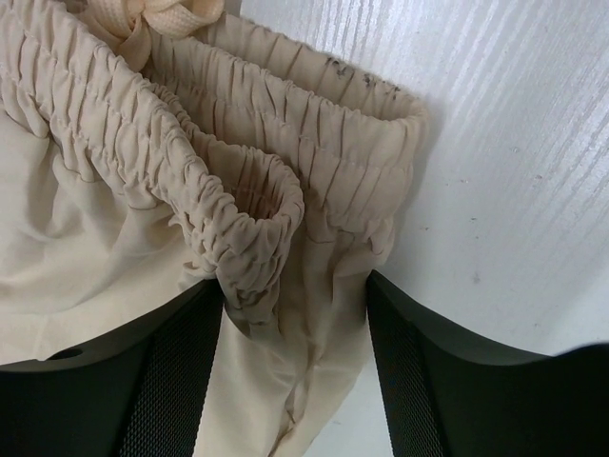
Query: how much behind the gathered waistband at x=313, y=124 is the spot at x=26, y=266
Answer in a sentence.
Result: The spot at x=26, y=266 is 41 millimeters farther back.
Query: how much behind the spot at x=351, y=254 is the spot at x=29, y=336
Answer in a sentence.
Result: The spot at x=29, y=336 is 71 millimeters farther back.
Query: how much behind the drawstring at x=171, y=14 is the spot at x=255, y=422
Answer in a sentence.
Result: The spot at x=255, y=422 is 43 millimeters farther back.
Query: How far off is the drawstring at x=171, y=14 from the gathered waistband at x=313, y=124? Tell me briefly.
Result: About 60 millimeters, straight-line.
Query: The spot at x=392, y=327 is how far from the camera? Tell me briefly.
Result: Depth: 103 millimeters.
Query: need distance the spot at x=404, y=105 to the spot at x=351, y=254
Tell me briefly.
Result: Approximately 52 millimeters.
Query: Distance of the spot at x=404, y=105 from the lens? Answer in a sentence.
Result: It's about 116 millimeters away.
